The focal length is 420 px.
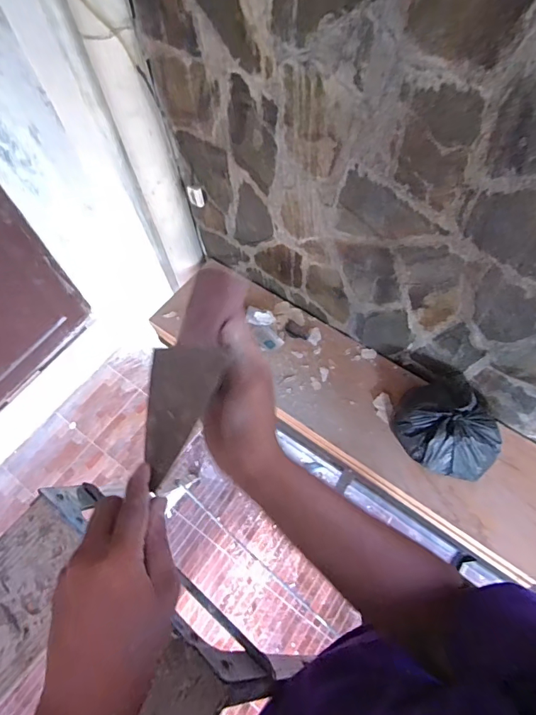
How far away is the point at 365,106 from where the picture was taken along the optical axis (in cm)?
66.8

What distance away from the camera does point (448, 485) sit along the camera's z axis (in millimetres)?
1016

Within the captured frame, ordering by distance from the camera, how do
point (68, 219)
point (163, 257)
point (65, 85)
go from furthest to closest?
point (68, 219)
point (163, 257)
point (65, 85)

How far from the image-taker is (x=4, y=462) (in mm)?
2355

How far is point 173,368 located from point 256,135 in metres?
0.69

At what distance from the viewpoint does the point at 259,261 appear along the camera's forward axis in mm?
1226

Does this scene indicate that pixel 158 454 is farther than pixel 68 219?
No

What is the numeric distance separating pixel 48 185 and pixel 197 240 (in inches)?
36.28

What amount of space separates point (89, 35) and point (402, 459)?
113.5cm

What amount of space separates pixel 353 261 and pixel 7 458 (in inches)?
89.69

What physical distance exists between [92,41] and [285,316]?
761 millimetres

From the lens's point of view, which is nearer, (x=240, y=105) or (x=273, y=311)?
(x=240, y=105)

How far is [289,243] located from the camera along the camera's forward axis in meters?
1.06

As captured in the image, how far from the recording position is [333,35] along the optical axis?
0.62 metres

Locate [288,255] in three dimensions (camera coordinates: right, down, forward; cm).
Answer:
(5.3, -26.7, 110.7)

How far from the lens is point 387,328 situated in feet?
3.57

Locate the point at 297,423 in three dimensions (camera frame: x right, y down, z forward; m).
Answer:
(0.078, 0.174, 1.108)

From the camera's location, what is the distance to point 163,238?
1301mm

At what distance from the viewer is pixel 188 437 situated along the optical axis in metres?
0.31

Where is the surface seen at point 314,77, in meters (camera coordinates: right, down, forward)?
(0.075, -0.452, 0.684)

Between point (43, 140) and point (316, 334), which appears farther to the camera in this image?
point (43, 140)

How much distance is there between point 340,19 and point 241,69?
8.89 inches

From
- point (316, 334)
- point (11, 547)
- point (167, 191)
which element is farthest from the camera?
point (316, 334)
